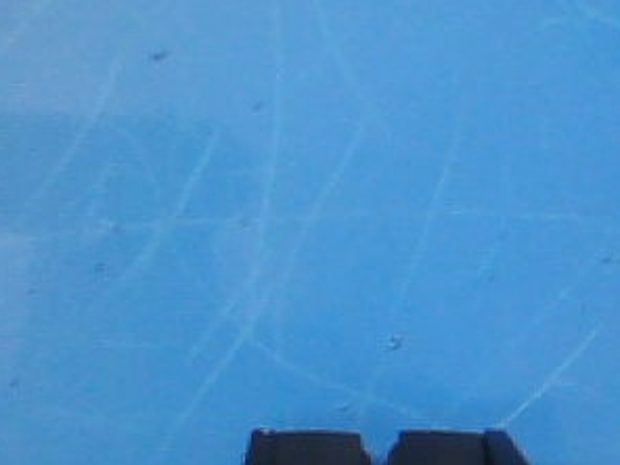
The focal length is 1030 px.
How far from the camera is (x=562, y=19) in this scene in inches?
5.09

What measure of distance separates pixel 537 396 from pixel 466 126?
0.04 metres

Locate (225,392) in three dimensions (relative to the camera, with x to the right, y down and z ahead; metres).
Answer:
(-0.010, 0.020, 0.129)

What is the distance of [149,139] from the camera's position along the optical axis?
128 millimetres

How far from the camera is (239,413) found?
0.13 metres

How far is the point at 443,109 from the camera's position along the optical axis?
0.424ft

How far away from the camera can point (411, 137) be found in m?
0.13

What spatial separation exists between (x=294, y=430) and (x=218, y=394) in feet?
0.04

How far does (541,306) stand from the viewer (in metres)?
0.13

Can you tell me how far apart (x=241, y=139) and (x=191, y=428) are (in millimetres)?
36

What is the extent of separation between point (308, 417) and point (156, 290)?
0.081 ft

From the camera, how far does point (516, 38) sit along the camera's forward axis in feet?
0.42

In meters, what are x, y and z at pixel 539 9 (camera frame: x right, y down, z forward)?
(0.029, -0.028, 0.129)

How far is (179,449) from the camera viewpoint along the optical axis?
0.421 feet

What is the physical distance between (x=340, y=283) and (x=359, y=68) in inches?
1.07

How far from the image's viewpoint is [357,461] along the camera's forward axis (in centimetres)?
10.4

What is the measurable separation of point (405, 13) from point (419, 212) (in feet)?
0.08

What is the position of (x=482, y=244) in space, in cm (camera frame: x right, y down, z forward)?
(2.2, 0.1, 13.0)
